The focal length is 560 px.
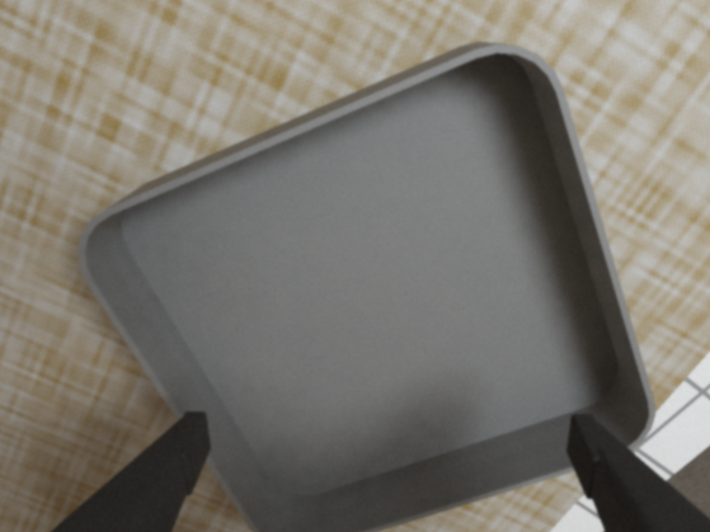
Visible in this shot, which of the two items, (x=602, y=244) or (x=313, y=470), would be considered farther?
(x=313, y=470)

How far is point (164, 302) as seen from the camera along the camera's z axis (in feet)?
0.721

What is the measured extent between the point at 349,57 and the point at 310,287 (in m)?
0.084

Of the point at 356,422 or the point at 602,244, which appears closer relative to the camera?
the point at 602,244

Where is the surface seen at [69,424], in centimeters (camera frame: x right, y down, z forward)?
(-12.2, 6.8, 24.9)

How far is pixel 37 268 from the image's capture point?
220mm

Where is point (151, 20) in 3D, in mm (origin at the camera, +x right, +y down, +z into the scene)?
(-66, -80, 182)

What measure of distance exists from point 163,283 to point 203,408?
0.051 metres

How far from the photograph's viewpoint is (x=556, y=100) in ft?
0.522

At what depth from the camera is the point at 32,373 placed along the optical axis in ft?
0.784

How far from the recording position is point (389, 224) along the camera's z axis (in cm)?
20.3

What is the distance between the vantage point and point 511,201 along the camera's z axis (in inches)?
7.79

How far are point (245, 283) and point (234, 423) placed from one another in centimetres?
6.5

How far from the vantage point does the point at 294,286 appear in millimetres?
215

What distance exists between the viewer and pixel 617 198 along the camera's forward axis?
199 millimetres

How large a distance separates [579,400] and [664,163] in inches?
3.94

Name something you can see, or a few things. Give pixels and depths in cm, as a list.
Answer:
- tray (381, 300): 21.6 cm
